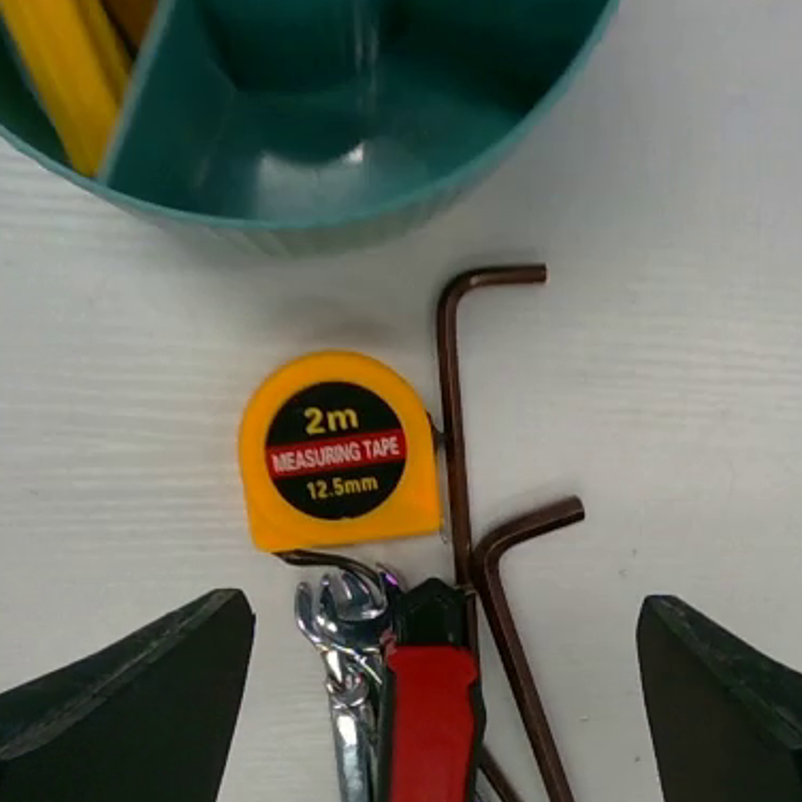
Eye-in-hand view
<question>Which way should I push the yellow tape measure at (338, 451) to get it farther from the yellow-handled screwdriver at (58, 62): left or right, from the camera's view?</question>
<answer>right</answer>
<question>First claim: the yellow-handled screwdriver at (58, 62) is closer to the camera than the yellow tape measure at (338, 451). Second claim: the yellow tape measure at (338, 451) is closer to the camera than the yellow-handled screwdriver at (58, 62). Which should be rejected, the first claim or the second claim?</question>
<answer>the second claim</answer>
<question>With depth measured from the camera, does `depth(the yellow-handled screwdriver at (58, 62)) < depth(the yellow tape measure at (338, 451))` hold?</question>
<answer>yes</answer>
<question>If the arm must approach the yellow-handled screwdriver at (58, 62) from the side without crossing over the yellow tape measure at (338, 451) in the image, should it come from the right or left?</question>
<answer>left</answer>
